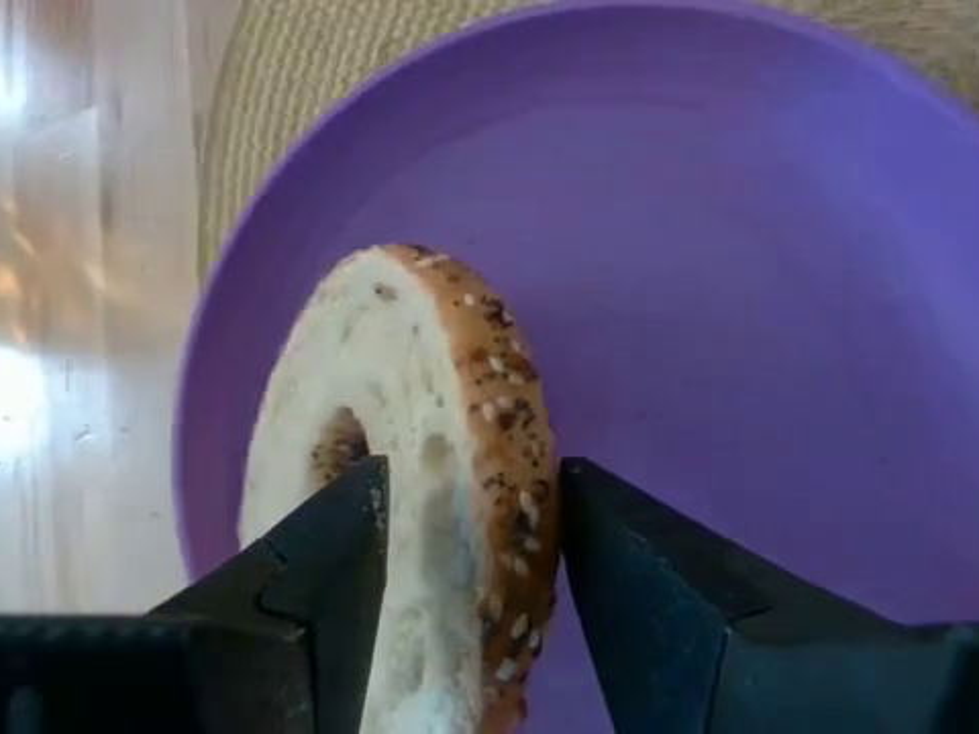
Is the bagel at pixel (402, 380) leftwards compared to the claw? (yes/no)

Yes

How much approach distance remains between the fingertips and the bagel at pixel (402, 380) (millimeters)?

7 millimeters.

